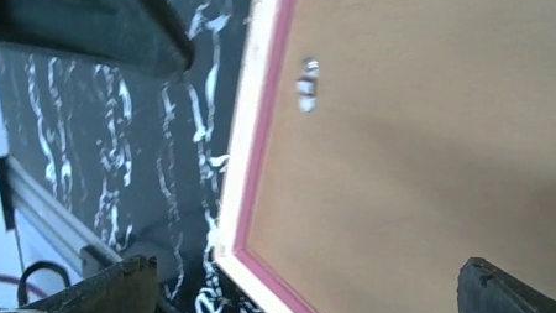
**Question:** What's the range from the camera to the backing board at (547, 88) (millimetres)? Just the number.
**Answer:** 158

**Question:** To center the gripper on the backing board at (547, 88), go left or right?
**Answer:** right

